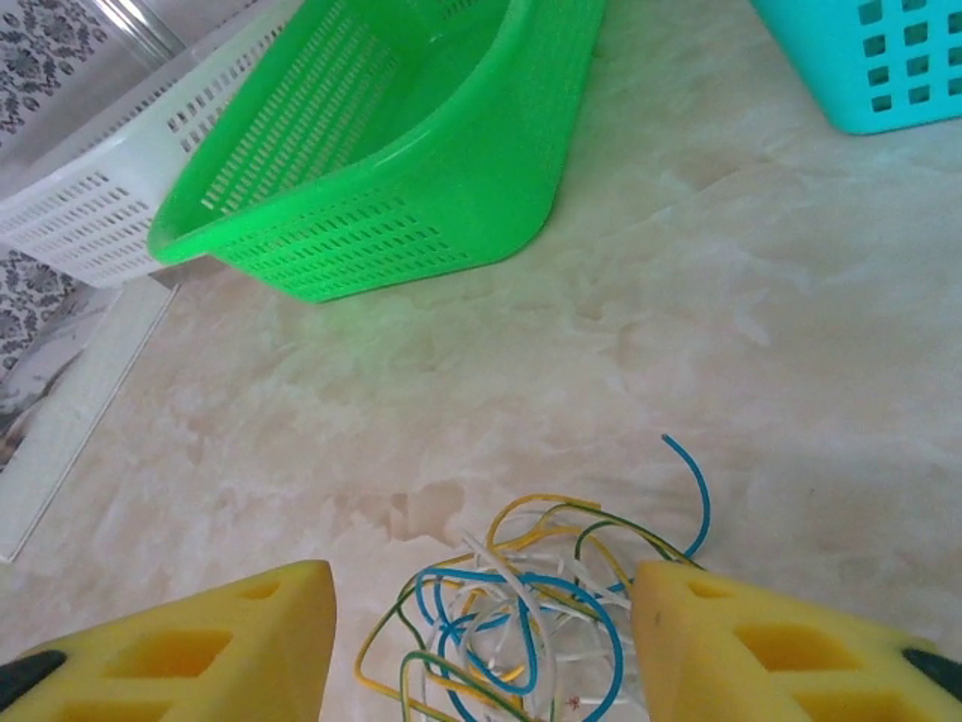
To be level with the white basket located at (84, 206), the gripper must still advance 34 centimeters.
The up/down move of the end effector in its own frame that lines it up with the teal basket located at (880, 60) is 8 centimeters up.
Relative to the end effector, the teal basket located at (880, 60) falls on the right.
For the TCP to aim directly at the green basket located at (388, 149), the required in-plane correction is 3 centimeters to the left and 5 centimeters up.
